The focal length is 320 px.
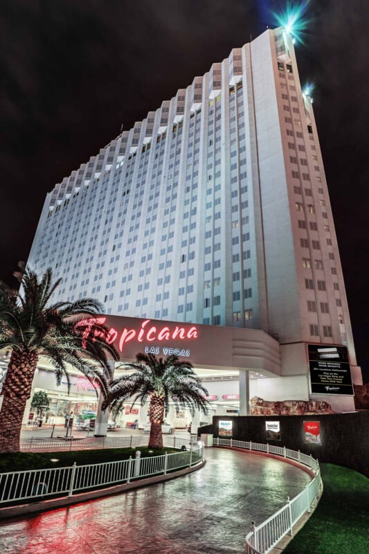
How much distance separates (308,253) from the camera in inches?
1969

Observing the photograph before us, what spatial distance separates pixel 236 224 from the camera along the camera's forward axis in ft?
189

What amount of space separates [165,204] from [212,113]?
23.4 metres

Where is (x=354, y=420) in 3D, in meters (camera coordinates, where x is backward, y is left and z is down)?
(-19.86, -10.47, 8.83)

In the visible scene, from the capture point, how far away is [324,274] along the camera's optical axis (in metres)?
49.5

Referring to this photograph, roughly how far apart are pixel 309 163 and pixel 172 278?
32.3 m

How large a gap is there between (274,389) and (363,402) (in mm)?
11125

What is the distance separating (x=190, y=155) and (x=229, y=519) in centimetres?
7304

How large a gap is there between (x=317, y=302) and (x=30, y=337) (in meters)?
41.6

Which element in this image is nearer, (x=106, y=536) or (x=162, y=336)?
(x=106, y=536)

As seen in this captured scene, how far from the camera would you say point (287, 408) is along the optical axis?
1599 inches

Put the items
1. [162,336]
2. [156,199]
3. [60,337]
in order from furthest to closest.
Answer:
[156,199] > [162,336] > [60,337]

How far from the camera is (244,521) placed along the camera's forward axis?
9.41 metres

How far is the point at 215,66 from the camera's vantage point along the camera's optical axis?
252 feet

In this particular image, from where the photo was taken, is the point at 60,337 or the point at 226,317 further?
the point at 226,317

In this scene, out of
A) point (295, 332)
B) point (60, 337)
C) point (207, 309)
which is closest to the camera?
point (60, 337)

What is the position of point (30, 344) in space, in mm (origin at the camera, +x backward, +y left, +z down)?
(-15805, 7517, 3301)

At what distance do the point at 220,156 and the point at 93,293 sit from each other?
42.5m

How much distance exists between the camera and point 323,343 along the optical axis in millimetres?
44312

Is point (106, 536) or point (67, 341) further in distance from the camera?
point (67, 341)

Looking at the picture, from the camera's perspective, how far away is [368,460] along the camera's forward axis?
57.4 feet

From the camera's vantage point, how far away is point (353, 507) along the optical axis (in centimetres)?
1152

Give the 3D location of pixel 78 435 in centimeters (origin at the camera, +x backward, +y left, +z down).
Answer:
(-3272, 1073, 1609)
